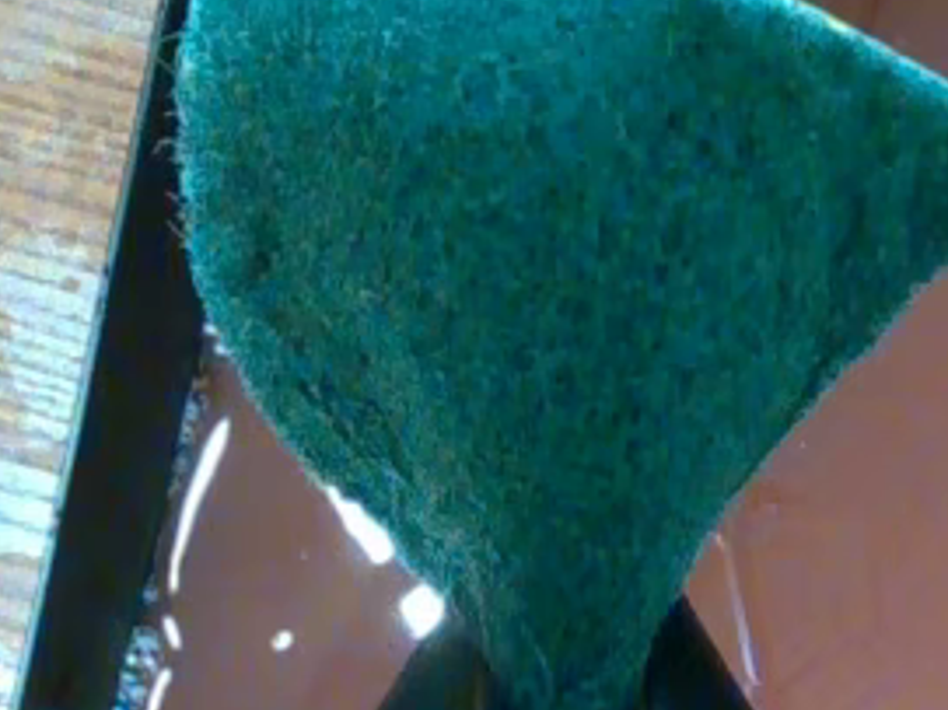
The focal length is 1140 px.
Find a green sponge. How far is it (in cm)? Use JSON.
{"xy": [582, 190], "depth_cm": 7.4}
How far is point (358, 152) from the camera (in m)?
0.08
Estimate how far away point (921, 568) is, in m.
0.19
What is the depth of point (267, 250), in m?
0.08
